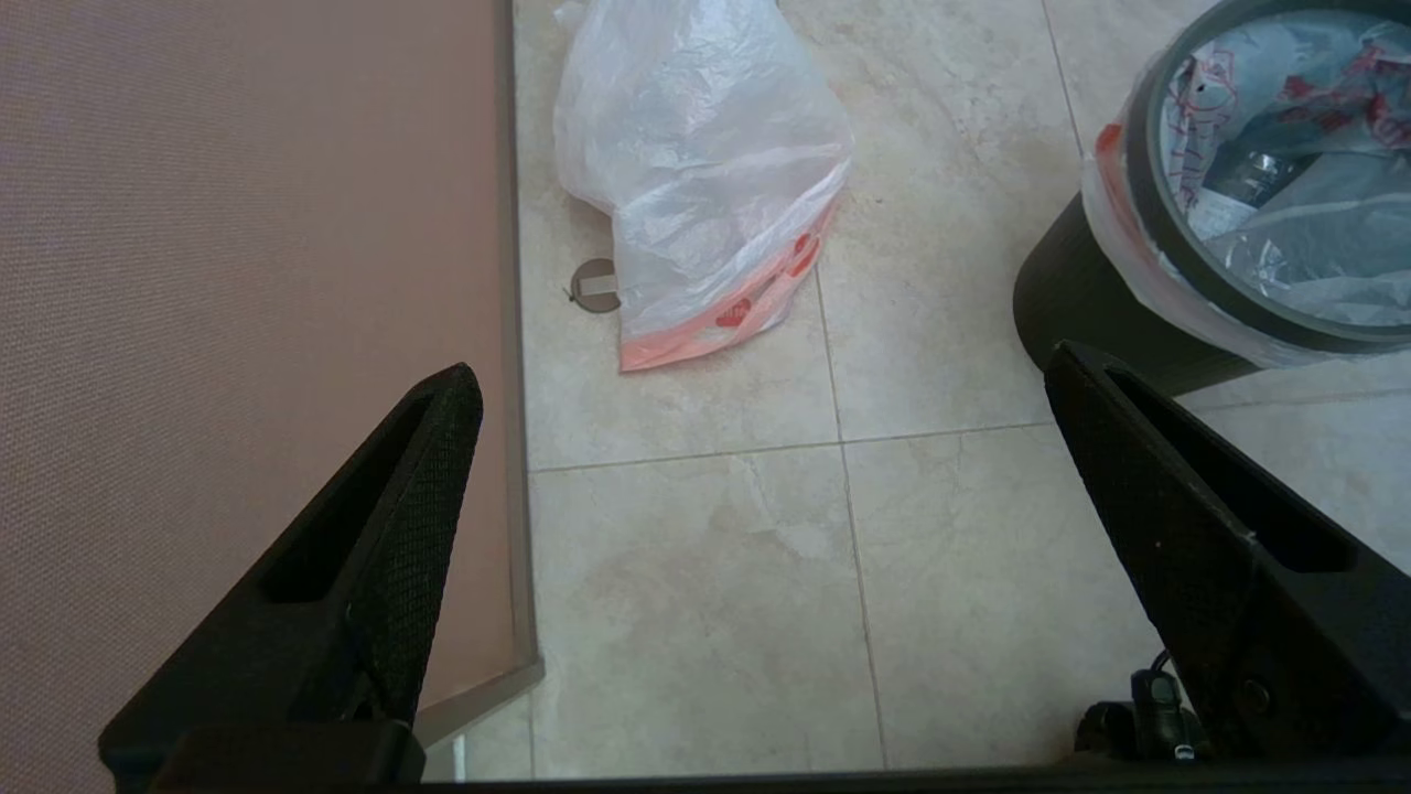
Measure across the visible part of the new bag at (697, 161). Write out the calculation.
True size ≈ 26.4 cm
Endpoints: (581, 199), (845, 115)
Size in pixels = √((845 - 581)² + (199 - 115)²) = 277 px
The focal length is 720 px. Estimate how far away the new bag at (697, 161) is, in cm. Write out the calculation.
Distance from the camera = focal length · true size / size in pixels = 720 · 26.4 / 277 = 68.6 cm
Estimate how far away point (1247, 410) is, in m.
0.715
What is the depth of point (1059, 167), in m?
0.775
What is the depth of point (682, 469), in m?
0.673
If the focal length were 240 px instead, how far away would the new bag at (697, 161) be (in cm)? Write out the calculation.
Distance from the camera = focal length · true size / size in pixels = 240 · 26.4 / 277 = 22.9 cm
